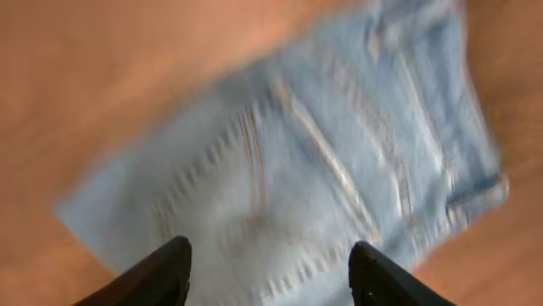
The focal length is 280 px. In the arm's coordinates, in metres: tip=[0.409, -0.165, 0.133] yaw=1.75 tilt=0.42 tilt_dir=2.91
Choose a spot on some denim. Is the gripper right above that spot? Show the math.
Denim: pixel (325, 152)
Where the gripper would land: (241, 182)
Gap right in the picture ≈ 0.074 m
Gap up in the picture ≈ 0.025 m
Picture right, in the arm's axes = (cos(yaw), sin(yaw)) = (cos(1.75), sin(1.75)) = (-0.178, 0.984)
Picture up, in the arm's axes = (-sin(yaw), cos(yaw)) = (-0.984, -0.178)
Move = gap right * picture right + gap up * picture up = 0.074 * (-0.178, 0.984) + 0.025 * (-0.984, -0.178) = (-0.038, 0.068) m
Goal = tip + move = (0.409, -0.165) + (-0.038, 0.068) = (0.371, -0.097) m
Length of the move = sqrt((-0.038)^2 + 0.068^2) = 0.078 m
Lined up (within 0.02 m)? 0.078 >= 0.02, so no
